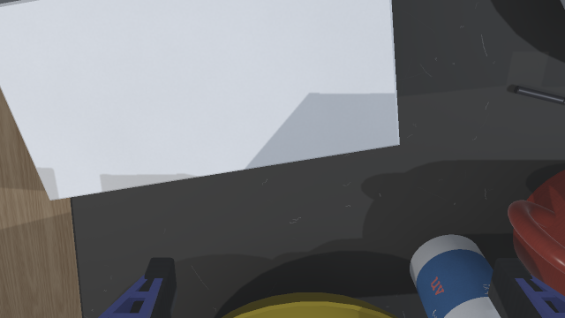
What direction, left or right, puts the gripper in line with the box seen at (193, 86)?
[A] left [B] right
[A]
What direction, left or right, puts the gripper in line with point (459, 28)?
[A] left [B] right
[B]
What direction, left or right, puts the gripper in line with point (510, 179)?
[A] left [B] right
[B]
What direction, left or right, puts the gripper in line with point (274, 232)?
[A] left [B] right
[A]
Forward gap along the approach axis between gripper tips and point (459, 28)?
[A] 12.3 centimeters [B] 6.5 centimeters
[A]
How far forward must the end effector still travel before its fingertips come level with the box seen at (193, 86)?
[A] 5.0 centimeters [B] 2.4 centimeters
[B]
